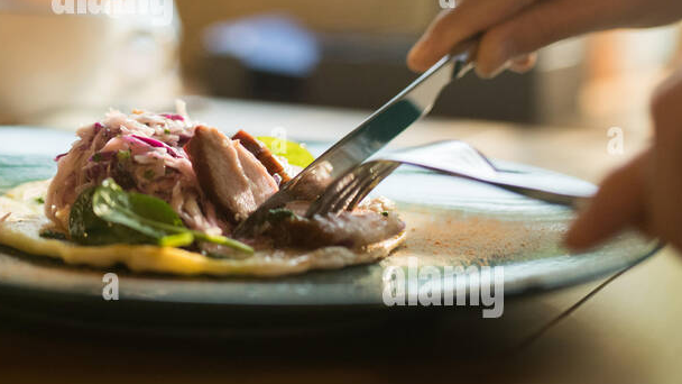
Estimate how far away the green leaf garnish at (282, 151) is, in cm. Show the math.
Edges: (257, 136), (303, 169)
Physical size ≈ 2.1 cm
Size in the image = √((303 − 257)² + (169 − 136)²) = 57 px
Focal length ≈ 1550 px
Distance = focal length × physical size / size in the image = 1550 × 2.1 / 57 = 57.1 cm
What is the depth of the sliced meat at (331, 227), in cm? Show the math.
Edges: (237, 231), (403, 222)
Physical size ≈ 5.0 cm
Size in the image = √((403 − 237)² + (231 − 222)²) = 166 px
Distance = focal length × physical size / size in the image = 1550 × 5.0 / 166 = 46.7 cm
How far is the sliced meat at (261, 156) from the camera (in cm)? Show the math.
Edges: (238, 130), (288, 180)
Physical size ≈ 2.5 cm
Size in the image = √((288 − 238)² + (180 − 130)²) = 71 px
Distance = focal length × physical size / size in the image = 1550 × 2.5 / 71 = 54.6 cm
